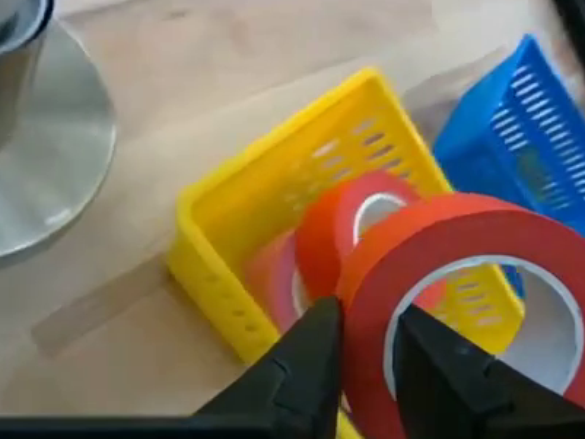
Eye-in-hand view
Measured in the wrist cam image, the yellow tray at pixel <349, 136>'s vertical distance from the end effector's aim line is 2.5 cm up.
Along the gripper's pointing direction, the yellow tray at pixel <349, 136> lies ahead of the fingertips by 11.8 cm.
Measured from the camera, the red tape roll at pixel <452, 232> is 9.5 cm away.
In the wrist camera view, aligning the jaws with the red tape roll at pixel <452, 232> takes a move of 1.6 cm to the right and 2.4 cm up.
